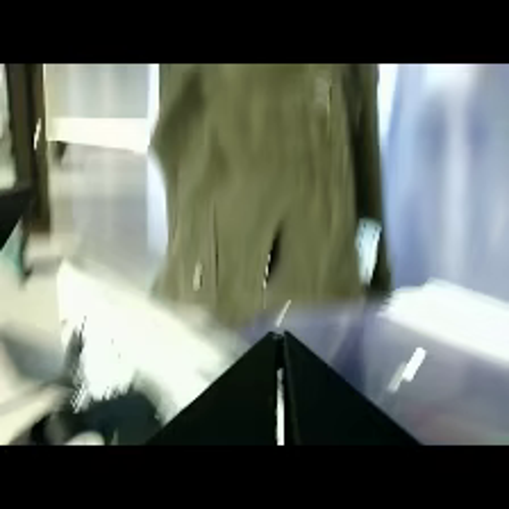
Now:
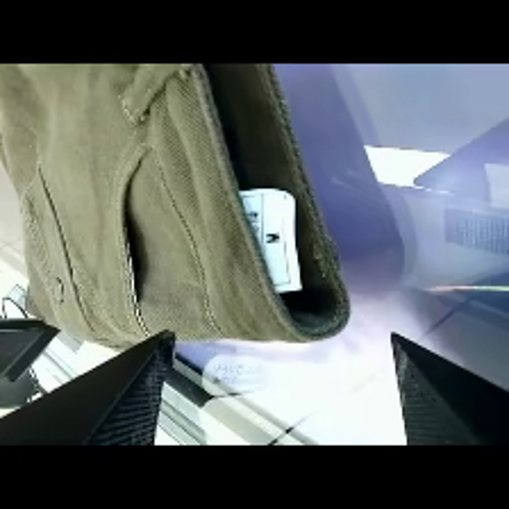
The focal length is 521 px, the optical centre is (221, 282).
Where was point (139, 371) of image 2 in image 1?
on the gripper
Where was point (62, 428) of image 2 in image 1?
on the gripper
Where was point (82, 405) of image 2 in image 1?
on the gripper
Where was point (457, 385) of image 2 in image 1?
on the gripper
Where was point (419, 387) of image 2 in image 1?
on the gripper
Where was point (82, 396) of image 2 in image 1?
on the gripper
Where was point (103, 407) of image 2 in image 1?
on the gripper
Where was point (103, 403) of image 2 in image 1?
on the gripper
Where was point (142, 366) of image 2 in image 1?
on the gripper
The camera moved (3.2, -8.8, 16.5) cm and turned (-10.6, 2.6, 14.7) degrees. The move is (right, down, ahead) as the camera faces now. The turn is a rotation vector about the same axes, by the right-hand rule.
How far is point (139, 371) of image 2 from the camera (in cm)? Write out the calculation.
Match in image 1: it moves with the camera, so can't triangulate
Estimated depth ≈ 13.7 cm
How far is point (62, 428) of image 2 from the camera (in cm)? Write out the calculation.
Match in image 1: it moves with the camera, so can't triangulate
Estimated depth ≈ 10.5 cm
